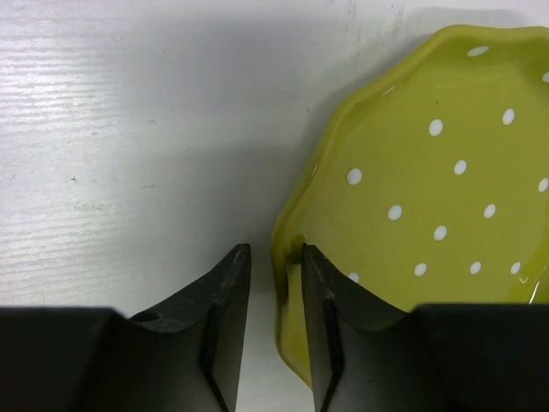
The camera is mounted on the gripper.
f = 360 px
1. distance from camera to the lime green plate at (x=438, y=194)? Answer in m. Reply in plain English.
Looking through the camera, the lime green plate at (x=438, y=194) is about 0.162 meters away.
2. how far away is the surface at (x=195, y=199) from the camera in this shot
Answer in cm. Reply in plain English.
The surface at (x=195, y=199) lies at roughly 13.6 centimeters from the camera.
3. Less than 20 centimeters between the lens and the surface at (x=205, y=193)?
Yep
